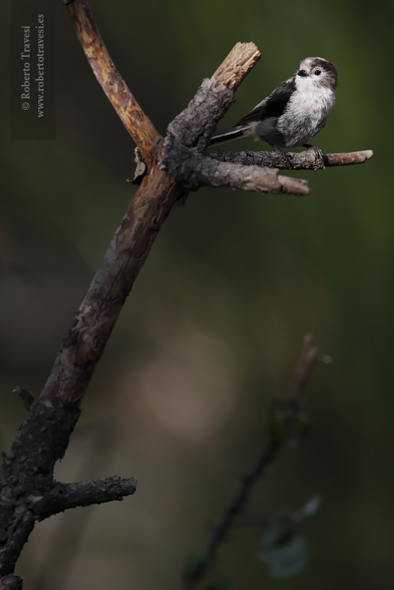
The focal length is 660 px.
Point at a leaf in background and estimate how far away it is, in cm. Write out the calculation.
Position in the image: (287, 557)
Edge pixels: (268, 566), (308, 546)
Apparent size = √((308 - 268)² + (566 - 546)²) = 45 px
Real size ≈ 3.7 cm
Distance from the camera = focal length × real size / apparent size = 660 × 3.7 / 45 = 54.3 cm
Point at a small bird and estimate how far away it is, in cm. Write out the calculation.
Position in the image: (290, 109)
Edge pixels: (210, 144), (337, 75)
Apparent size = √((337 - 210)² + (144 - 75)²) = 145 px
Real size ≈ 8.9 cm
Distance from the camera = focal length × real size / apparent size = 660 × 8.9 / 145 = 40.5 cm
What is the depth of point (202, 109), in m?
0.313
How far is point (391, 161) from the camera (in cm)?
69.5
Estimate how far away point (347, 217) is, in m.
0.703
